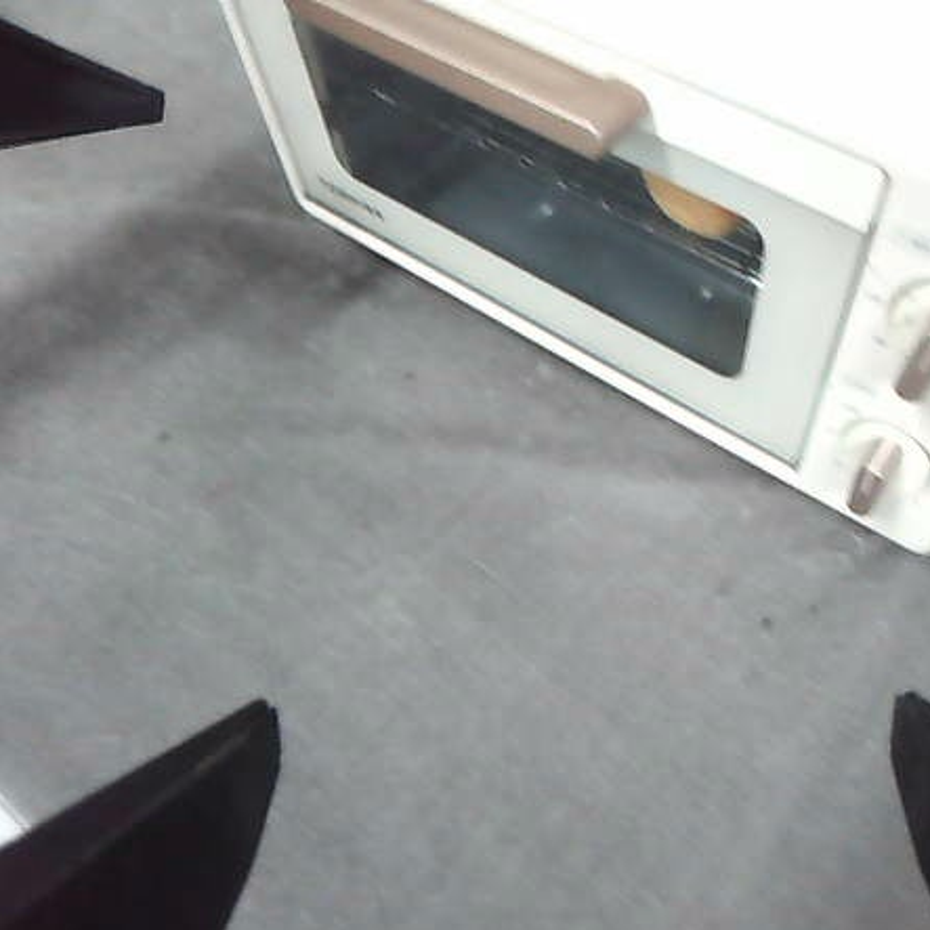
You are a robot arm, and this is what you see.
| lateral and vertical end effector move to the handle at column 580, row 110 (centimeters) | left: 0 / up: 8 |
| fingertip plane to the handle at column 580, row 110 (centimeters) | 21 |
